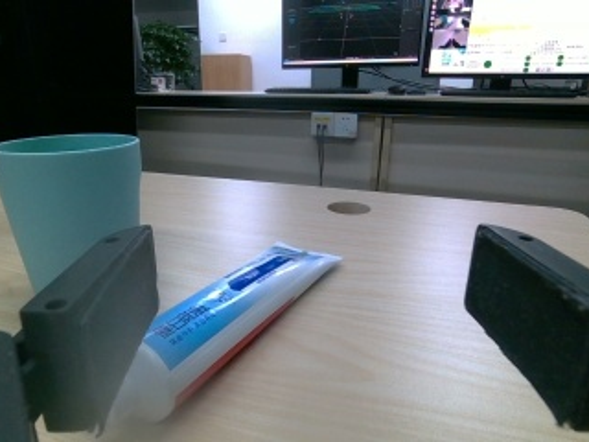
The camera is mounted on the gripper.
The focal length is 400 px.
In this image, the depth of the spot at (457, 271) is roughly 12 inches.
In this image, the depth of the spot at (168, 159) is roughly 68 inches.
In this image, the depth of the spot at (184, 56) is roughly 87 inches.
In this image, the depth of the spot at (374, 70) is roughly 71 inches.
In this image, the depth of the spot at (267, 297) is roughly 9 inches.
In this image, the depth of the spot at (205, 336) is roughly 7 inches.
